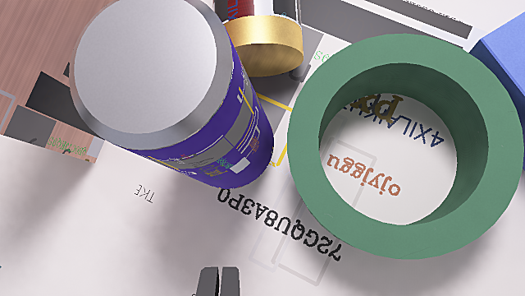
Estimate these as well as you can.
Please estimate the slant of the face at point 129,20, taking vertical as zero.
90 deg.
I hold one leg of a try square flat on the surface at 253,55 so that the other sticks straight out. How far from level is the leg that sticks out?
0 deg.
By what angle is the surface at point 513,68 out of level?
1 deg.
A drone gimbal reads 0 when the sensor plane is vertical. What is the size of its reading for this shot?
77 deg.
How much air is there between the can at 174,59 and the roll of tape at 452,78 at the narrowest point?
11 millimetres.
